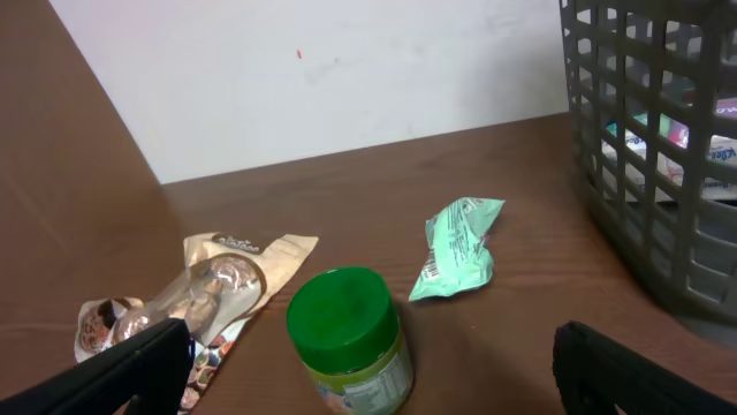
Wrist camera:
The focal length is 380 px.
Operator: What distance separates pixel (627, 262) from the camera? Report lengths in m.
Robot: About 0.304 metres.
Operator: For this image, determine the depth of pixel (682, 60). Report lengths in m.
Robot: About 0.164 metres.
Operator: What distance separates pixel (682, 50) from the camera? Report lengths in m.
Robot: About 0.173 metres.
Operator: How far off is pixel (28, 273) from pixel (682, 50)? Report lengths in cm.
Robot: About 70.6 centimetres.
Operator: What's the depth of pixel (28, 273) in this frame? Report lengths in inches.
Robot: About 19.6 inches.
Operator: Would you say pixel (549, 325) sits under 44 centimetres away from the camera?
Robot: Yep.
